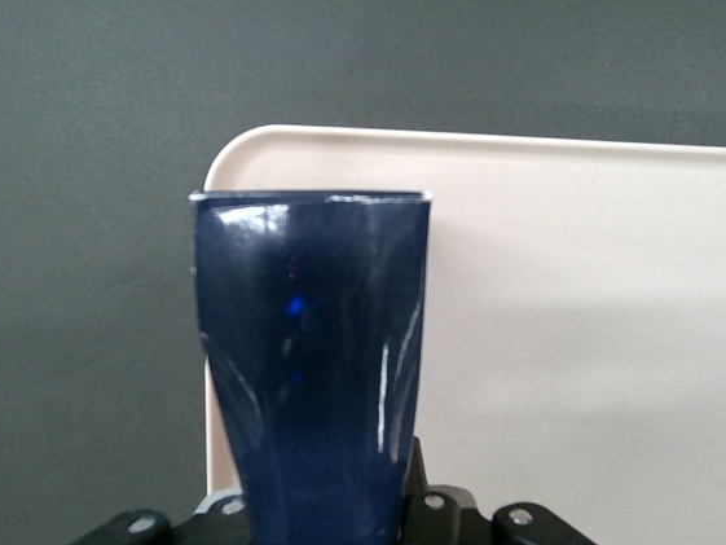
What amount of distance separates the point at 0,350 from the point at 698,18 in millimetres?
363

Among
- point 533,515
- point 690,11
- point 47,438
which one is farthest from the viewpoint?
point 47,438

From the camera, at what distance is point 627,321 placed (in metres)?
0.242

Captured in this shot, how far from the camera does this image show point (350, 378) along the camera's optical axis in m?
0.107

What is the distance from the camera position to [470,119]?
0.233m

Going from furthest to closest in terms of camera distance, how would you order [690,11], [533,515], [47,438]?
[47,438] > [690,11] > [533,515]

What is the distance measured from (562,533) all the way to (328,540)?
4.8 centimetres

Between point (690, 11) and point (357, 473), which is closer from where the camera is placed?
point (357, 473)

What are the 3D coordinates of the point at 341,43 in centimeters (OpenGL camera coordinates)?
(-1.0, 10.3, -22.9)

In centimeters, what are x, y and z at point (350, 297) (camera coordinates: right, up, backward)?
(-0.3, -0.5, -10.6)

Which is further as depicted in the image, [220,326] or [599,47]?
[599,47]

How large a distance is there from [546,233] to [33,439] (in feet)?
0.894

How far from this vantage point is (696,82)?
0.231 meters

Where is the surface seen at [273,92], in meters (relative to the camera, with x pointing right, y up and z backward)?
(-0.040, 0.081, -0.232)

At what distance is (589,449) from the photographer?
0.818 ft

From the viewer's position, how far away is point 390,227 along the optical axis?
109mm

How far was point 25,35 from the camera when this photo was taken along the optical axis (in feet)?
0.752

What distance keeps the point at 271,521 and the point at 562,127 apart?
0.209 m

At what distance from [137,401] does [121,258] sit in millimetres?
71

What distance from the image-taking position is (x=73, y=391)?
248 mm

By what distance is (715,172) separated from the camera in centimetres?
23.4

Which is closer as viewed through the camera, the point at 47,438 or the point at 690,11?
the point at 690,11

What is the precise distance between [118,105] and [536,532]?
236 mm
